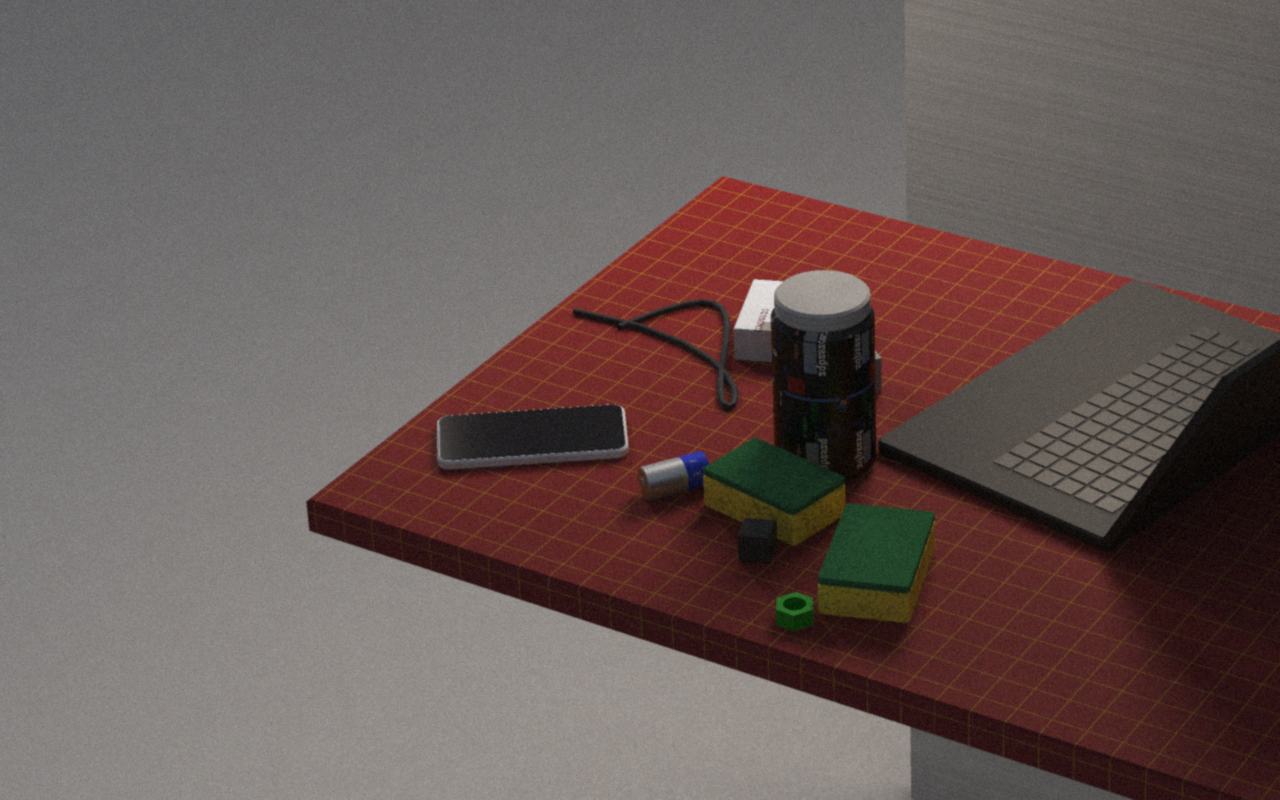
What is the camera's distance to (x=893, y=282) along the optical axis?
301.4cm

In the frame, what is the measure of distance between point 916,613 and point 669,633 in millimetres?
176

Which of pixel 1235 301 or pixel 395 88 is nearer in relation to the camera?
pixel 1235 301

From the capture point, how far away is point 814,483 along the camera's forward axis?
2.691 meters

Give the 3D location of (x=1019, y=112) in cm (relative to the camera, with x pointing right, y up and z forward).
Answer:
(35.3, 26.8, 342.0)

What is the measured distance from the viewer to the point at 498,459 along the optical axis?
109.84 inches

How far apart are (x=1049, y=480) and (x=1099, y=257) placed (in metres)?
0.764

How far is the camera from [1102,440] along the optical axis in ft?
9.070

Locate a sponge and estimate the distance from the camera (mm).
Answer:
(876, 563), 2599 mm

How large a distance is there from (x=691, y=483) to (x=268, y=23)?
120.64 inches

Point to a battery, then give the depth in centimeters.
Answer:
(672, 476), 273.3 centimeters

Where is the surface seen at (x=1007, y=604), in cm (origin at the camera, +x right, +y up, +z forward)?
(26.1, -14.5, 260.4)

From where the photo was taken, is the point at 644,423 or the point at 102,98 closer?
the point at 644,423

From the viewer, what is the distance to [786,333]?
2692 millimetres

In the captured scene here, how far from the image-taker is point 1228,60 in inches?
128.72

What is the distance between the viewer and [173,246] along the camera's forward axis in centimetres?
505.6

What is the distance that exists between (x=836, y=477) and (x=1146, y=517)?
0.746ft

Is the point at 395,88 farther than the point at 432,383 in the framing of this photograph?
Yes

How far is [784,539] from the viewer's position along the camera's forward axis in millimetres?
2682
